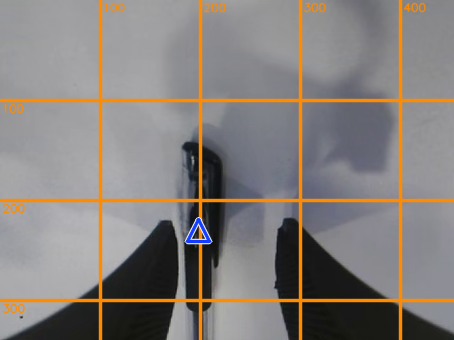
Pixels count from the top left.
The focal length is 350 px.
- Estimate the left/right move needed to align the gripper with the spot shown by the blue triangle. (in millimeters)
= 9 to the left
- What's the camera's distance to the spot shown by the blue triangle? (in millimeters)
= 123
